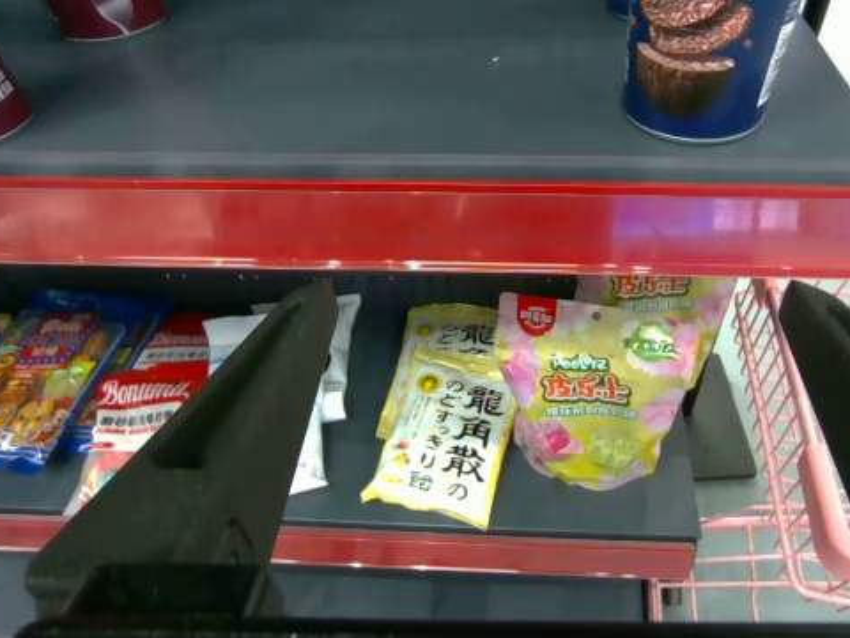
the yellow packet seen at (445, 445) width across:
12 cm
